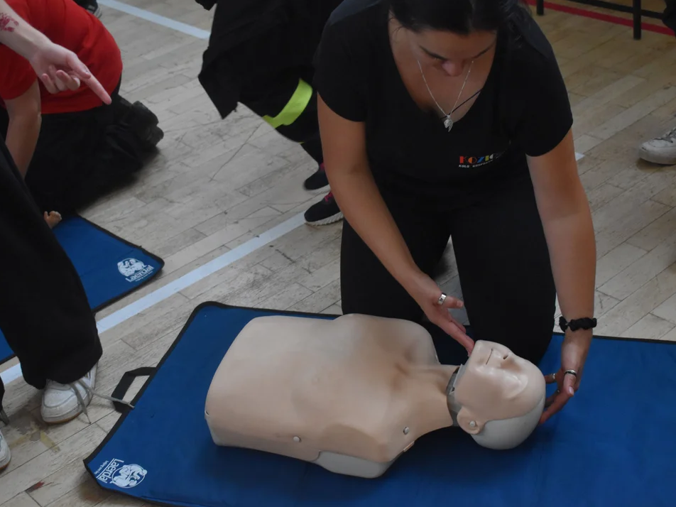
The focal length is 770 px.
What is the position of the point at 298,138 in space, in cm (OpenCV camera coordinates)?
(-11, -33, 220)

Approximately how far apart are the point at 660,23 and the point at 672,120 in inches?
35.1

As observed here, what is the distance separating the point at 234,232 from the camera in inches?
89.1

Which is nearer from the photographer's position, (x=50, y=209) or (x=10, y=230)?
(x=10, y=230)

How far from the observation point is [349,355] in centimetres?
145

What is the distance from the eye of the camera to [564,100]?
1283 millimetres

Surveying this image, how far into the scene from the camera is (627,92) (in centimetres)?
265

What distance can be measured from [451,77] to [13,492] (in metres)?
1.17

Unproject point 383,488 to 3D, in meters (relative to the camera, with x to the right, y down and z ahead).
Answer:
(0.08, 0.43, 1.41)

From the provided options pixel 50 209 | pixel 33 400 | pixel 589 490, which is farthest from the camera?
pixel 50 209

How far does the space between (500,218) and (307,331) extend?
44 centimetres

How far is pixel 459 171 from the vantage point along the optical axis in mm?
1478

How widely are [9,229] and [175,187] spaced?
104 centimetres

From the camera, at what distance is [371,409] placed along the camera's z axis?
4.48ft

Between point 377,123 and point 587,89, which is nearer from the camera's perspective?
point 377,123

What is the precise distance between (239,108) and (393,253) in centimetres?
164

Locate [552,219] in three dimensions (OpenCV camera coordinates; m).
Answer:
(0.37, -0.06, 1.34)

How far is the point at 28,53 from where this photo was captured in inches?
57.9

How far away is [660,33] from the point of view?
119 inches

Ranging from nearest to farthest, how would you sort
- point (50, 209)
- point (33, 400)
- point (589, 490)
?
1. point (589, 490)
2. point (33, 400)
3. point (50, 209)

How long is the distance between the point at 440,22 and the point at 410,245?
643 millimetres

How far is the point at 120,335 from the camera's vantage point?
1.92 metres
